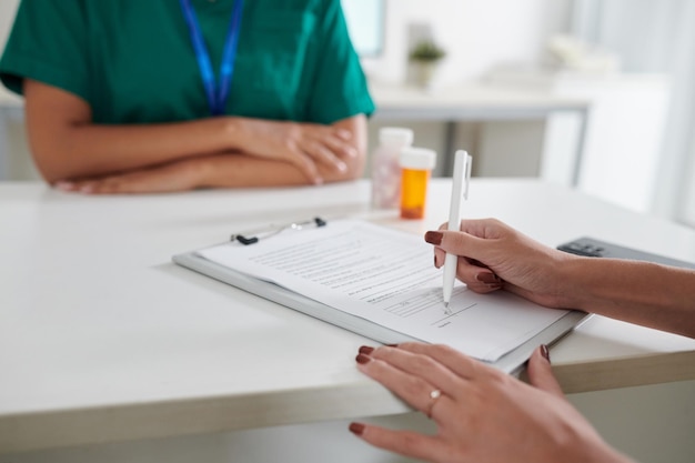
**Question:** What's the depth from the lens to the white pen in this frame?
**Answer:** 84.9cm

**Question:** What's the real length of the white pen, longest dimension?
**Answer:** 12.7cm

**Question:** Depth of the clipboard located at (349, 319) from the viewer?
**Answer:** 81.4cm

